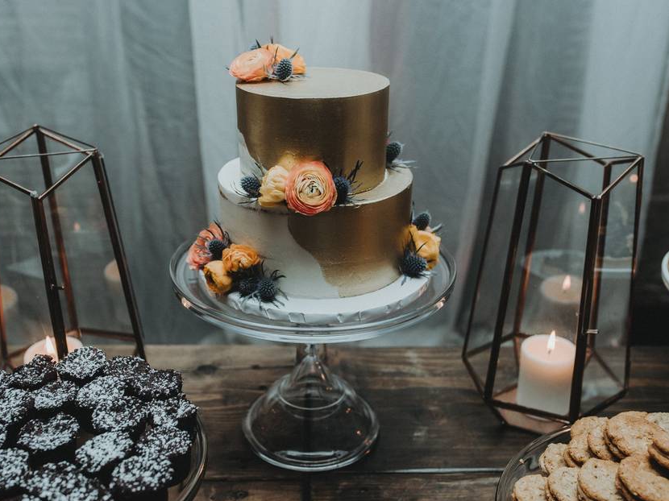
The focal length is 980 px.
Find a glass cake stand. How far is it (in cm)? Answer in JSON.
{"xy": [310, 388], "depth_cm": 111.4}
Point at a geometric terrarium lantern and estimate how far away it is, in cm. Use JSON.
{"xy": [557, 283], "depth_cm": 101.3}
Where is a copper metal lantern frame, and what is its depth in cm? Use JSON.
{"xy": [587, 275], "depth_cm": 94.9}
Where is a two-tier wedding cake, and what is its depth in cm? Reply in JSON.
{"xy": [314, 198], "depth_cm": 87.8}
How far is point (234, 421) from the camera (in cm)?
107.6
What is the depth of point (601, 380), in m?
1.047
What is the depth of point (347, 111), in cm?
90.3
